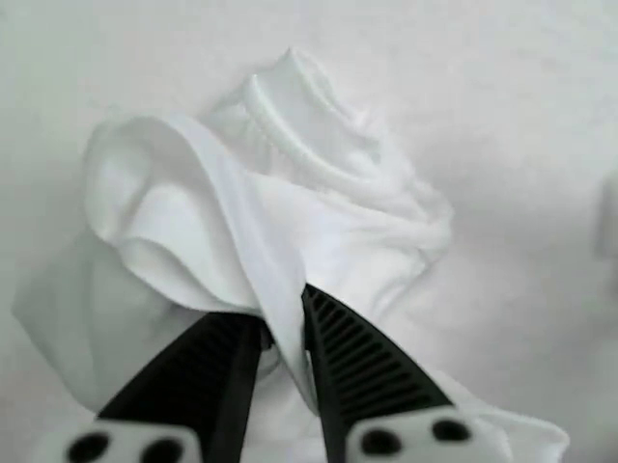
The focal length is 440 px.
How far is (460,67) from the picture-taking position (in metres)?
0.167

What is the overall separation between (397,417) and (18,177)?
180 mm

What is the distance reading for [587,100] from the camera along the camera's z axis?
167 mm

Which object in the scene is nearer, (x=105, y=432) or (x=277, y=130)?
(x=105, y=432)

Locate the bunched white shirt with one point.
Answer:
(319, 193)

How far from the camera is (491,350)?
18.9cm

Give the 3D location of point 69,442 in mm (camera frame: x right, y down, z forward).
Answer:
(-43, 41, 83)

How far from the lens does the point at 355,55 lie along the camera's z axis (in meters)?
0.168

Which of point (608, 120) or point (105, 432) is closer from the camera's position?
point (105, 432)

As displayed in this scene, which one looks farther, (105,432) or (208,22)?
(208,22)

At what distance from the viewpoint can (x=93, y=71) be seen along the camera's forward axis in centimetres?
17.5

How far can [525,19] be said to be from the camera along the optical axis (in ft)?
0.532

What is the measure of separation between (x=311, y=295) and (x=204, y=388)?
54 millimetres

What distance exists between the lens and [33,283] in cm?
18.3

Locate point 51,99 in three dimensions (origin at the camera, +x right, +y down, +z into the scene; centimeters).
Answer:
(-10.1, -5.1, 17.9)

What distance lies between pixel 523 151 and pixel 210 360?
0.140m

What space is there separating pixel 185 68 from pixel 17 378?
163 mm

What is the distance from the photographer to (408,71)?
0.168 metres
